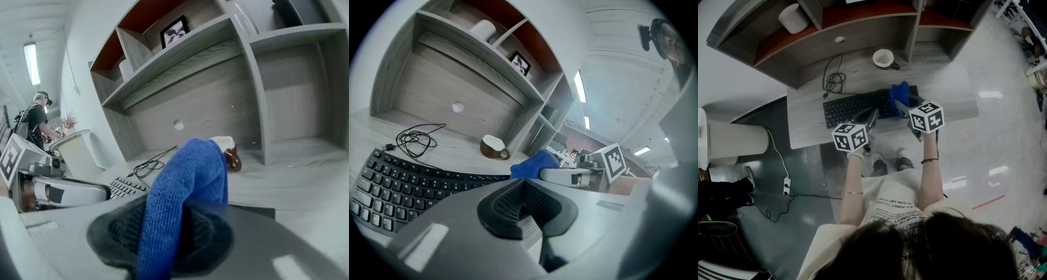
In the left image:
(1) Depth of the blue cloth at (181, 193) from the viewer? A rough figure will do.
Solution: Estimated at 0.08 metres.
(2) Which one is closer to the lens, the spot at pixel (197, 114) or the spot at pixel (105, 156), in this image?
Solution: The closer one is the spot at pixel (197, 114).
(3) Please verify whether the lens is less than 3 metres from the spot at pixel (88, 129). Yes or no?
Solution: yes
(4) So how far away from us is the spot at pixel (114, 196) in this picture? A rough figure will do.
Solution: It's 0.29 metres away.
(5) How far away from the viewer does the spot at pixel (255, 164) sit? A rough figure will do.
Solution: The camera is 0.26 metres from the spot at pixel (255, 164).
